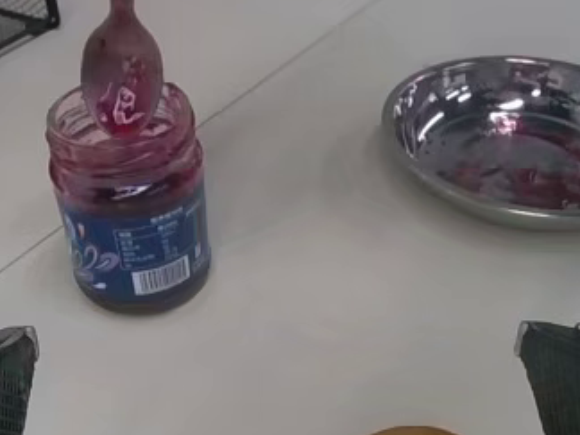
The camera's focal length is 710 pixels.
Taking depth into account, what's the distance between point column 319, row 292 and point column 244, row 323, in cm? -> 3.6 centimeters.
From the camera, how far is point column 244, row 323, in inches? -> 11.3 inches.
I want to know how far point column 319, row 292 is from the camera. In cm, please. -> 30.0 centimeters.
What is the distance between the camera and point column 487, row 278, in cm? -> 30.8 centimeters.
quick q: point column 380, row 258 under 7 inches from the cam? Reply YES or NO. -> NO.
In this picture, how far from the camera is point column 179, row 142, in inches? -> 9.9 inches.
